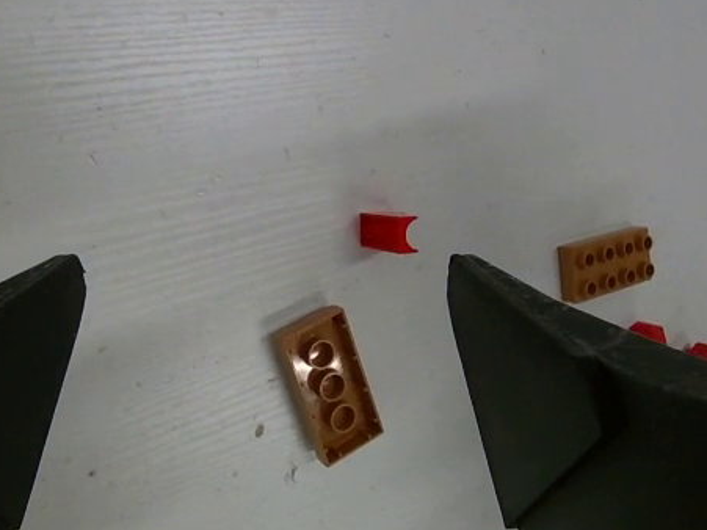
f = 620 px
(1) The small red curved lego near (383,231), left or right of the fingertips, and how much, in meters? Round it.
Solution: 0.05 meters right
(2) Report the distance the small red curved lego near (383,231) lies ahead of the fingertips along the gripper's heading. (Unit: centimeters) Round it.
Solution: About 8 centimeters
